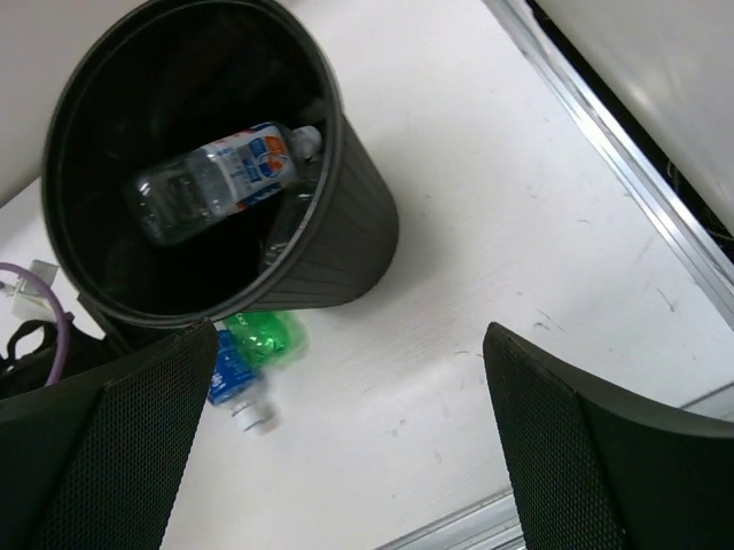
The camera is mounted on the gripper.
1. What depth would a depth sensor at the camera report for point (255, 352)? Measure in cm.
52.0 centimetres.
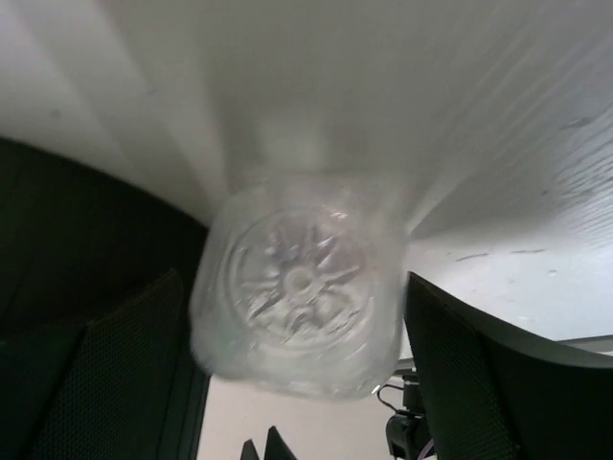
2. What depth would a depth sensor at the camera report for point (56, 394)? Measure in cm.
7.4 centimetres.
